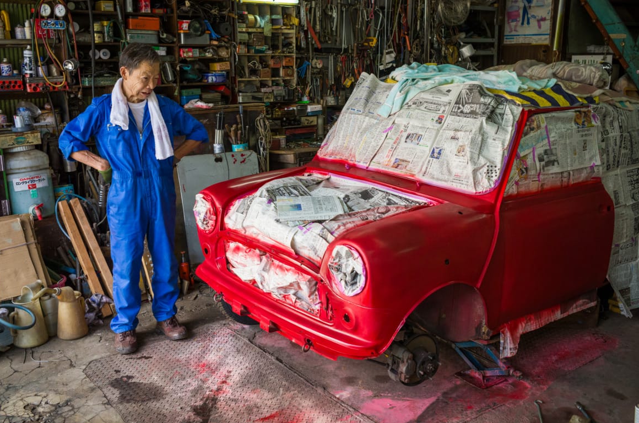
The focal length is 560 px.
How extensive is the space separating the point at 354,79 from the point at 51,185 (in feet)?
13.3

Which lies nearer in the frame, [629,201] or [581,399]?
[581,399]

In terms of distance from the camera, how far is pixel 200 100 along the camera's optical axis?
5874 mm

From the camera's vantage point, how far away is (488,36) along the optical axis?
7798 millimetres

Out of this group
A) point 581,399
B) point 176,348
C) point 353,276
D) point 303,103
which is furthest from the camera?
point 303,103

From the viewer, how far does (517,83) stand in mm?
3243

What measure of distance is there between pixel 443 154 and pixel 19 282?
2.98 meters

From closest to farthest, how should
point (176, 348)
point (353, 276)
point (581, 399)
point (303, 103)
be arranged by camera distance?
1. point (353, 276)
2. point (581, 399)
3. point (176, 348)
4. point (303, 103)

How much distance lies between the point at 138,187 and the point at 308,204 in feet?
3.48

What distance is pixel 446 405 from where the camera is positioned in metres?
2.83

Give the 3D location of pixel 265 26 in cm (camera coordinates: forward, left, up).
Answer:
(639, 62, 213)

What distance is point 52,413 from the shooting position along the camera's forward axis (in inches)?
108

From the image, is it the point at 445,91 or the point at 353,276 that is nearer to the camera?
the point at 353,276

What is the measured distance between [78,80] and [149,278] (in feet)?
7.25

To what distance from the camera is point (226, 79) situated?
6292 mm

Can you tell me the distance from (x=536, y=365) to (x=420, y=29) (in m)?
5.46

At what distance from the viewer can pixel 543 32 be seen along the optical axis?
23.6ft

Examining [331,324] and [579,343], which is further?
[579,343]

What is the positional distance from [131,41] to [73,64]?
77cm

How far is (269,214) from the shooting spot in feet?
9.39

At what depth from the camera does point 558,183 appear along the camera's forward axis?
10.0ft

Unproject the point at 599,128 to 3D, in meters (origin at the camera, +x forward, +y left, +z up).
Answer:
(3.28, -1.65, 0.49)

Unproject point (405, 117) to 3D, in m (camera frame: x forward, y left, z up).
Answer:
(3.32, -0.52, 0.57)
